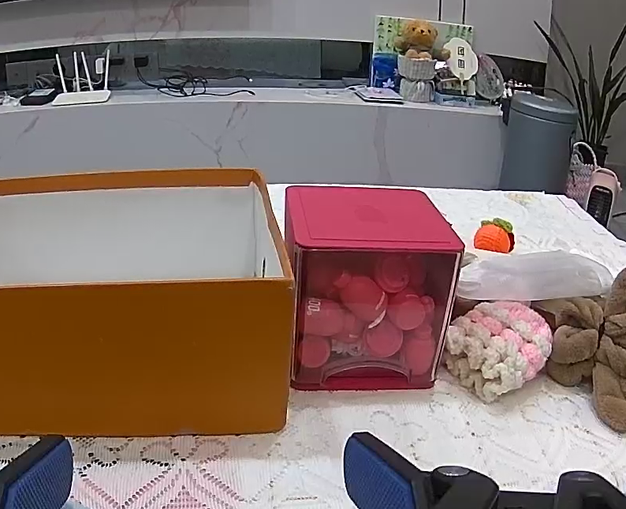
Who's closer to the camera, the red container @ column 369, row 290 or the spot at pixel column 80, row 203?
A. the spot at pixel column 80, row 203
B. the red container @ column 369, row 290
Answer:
B
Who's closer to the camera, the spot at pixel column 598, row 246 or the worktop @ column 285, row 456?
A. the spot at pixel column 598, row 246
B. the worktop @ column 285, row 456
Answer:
B
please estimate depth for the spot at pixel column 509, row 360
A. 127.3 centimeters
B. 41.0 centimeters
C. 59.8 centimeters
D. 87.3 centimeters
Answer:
B
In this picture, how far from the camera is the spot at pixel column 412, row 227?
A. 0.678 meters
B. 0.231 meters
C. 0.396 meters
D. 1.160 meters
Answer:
C
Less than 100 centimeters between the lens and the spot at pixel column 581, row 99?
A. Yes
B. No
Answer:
B
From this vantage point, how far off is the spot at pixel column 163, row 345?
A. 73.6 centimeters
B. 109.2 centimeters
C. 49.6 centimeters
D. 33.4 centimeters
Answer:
D
